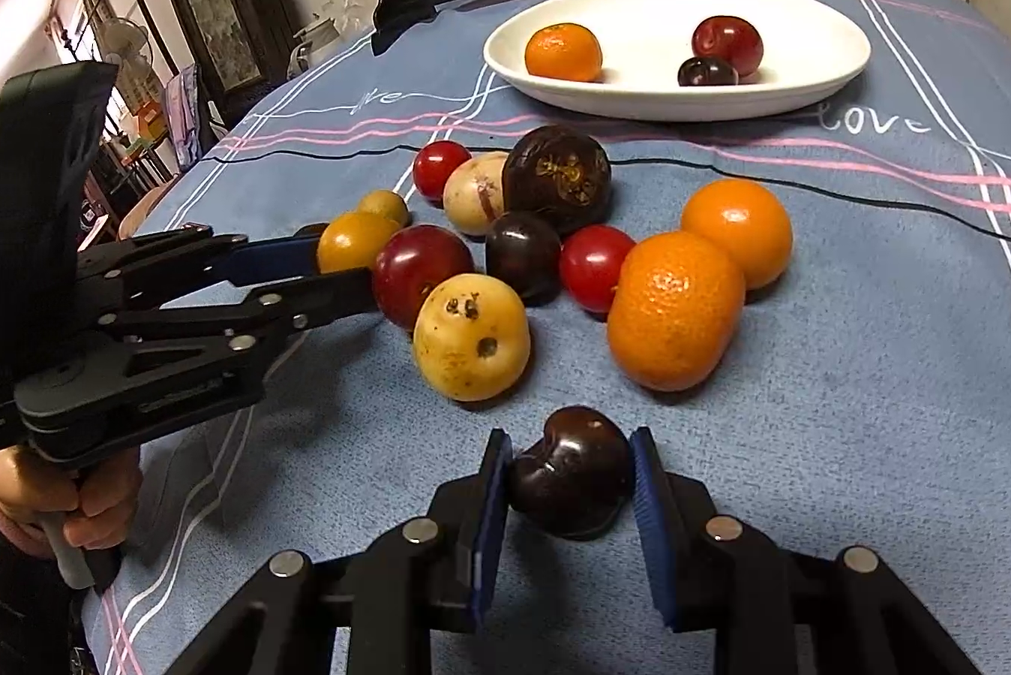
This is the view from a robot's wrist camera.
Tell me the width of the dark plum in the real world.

1.2 in

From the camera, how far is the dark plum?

4.0 in

